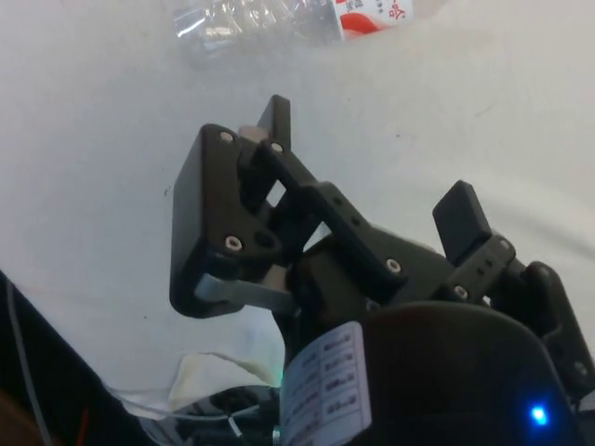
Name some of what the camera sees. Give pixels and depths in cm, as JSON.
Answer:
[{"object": "bottle", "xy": [280, 19], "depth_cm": 42.9}]

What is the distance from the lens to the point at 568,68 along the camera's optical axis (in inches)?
18.03

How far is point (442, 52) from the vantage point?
44.8cm

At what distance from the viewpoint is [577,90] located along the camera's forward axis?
472 millimetres

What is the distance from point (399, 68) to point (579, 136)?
179mm

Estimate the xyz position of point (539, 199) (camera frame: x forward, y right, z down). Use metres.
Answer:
(0.555, 0.235, -0.033)

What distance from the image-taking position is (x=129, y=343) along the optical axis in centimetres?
72.7

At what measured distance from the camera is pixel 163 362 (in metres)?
0.760

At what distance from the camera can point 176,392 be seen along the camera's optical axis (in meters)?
0.784

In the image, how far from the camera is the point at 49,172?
0.529 m

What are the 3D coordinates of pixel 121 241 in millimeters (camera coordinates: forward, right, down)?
(595, -186, 8)

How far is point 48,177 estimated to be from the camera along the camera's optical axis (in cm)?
53.4

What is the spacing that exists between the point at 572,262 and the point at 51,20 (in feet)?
1.806

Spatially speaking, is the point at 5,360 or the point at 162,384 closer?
the point at 162,384

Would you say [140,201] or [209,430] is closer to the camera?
[140,201]

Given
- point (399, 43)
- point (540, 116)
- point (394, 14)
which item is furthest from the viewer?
point (540, 116)

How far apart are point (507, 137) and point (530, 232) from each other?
0.128 meters

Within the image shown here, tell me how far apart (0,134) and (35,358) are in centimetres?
49.2
